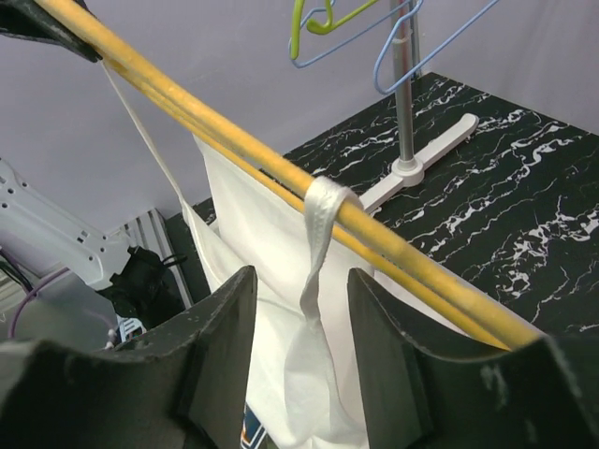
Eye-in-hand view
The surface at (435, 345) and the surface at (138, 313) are fifty-four centimetres apart.
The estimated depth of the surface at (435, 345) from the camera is seven centimetres.
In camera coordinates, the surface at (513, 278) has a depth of fifty centimetres.
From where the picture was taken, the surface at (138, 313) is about fifty-three centimetres away.
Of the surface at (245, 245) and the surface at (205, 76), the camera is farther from the surface at (205, 76).
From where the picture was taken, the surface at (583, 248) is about fifty centimetres away.
